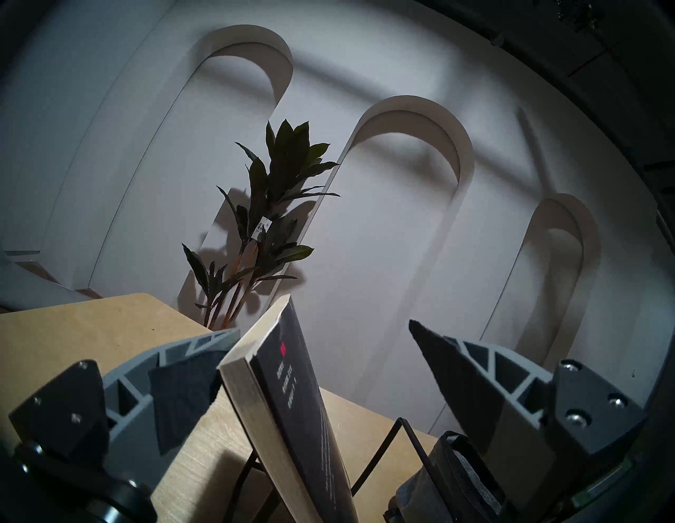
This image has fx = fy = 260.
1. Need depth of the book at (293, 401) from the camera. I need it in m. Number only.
0.11
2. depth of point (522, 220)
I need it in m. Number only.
1.54
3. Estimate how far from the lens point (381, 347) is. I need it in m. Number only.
1.65
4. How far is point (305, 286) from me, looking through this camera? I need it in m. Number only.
1.69
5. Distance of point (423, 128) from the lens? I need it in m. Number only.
1.71
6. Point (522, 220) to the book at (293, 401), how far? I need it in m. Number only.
1.93
